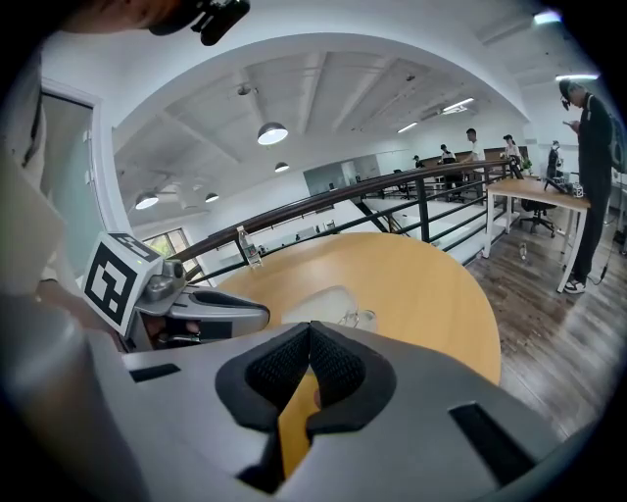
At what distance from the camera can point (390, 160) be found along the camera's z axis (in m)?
5.908

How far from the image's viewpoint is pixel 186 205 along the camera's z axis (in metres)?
3.007

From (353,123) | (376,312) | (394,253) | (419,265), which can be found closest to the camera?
(376,312)

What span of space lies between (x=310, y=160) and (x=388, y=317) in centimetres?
639.8

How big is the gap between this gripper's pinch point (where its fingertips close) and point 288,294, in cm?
35.7

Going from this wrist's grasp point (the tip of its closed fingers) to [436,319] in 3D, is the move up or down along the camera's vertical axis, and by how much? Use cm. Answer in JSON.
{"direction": "down", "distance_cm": 8.1}

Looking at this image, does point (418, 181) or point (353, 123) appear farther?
point (353, 123)

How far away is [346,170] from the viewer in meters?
5.921

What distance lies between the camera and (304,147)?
5.235 metres

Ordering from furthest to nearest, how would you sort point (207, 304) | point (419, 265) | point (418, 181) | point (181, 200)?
point (181, 200) → point (418, 181) → point (419, 265) → point (207, 304)

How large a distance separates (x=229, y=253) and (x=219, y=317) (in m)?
6.761

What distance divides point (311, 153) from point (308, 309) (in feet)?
21.026

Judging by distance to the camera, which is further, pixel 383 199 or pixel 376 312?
pixel 383 199

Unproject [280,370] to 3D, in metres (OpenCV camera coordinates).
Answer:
(-0.018, 0.071, 0.069)

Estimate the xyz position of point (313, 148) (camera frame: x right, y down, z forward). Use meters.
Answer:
(0.040, -3.940, 5.315)

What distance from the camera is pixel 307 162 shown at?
5530 millimetres

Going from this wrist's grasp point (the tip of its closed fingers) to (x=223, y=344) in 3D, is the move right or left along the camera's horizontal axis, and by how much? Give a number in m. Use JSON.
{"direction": "left", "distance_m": 0.039}

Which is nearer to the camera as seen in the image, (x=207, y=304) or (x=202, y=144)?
(x=207, y=304)

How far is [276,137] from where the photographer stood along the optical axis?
6.847 feet

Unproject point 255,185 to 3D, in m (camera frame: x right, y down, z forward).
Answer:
(-2.360, -2.483, 5.575)

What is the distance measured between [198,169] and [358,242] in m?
5.924

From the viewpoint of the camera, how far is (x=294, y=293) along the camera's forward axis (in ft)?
1.440

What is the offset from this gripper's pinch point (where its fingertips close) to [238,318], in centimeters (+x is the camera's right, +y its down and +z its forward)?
(-6.7, 1.9, 2.4)

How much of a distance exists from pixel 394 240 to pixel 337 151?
6384 millimetres

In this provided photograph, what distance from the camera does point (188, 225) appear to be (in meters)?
4.860

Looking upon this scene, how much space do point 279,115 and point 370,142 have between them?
4.146 metres

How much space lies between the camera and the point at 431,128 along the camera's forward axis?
3893mm
